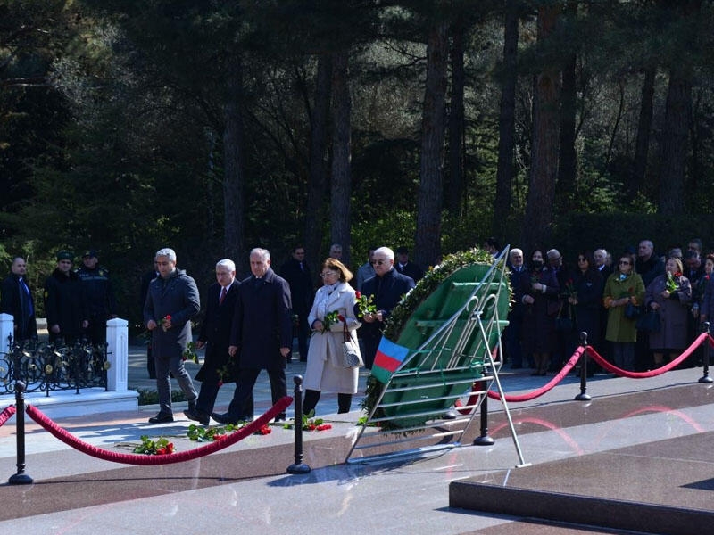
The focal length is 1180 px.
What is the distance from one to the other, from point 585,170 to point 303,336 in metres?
19.3

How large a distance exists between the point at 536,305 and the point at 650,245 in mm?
1944

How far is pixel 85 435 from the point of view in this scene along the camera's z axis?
12266 mm

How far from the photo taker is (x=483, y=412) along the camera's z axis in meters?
10.9

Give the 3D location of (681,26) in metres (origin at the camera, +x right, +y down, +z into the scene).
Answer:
(5.42, -4.03, 19.80)

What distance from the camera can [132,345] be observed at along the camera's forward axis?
85.7 feet

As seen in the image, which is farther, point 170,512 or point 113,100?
point 113,100

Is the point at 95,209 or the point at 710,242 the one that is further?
the point at 95,209

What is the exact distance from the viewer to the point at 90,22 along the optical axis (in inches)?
1515

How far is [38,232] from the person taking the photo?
32.3 metres

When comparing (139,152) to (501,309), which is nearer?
(501,309)

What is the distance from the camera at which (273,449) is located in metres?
10.8

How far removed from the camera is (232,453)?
35.0 ft

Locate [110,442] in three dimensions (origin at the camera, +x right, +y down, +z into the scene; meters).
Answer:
(-2.44, 1.73, 11.71)

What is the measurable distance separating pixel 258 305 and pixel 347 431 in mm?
1609

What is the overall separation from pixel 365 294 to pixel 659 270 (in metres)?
5.67

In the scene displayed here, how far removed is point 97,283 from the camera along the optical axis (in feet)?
59.7

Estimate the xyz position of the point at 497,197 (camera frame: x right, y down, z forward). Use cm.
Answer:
(393, -196, 3312)

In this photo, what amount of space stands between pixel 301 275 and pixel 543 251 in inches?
196

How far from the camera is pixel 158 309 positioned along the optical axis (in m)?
13.1

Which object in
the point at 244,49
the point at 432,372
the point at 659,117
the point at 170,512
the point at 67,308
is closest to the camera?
the point at 170,512

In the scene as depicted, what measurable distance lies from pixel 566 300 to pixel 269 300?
7.06 m

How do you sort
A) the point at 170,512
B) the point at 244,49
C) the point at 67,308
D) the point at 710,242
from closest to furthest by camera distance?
the point at 170,512 → the point at 67,308 → the point at 710,242 → the point at 244,49
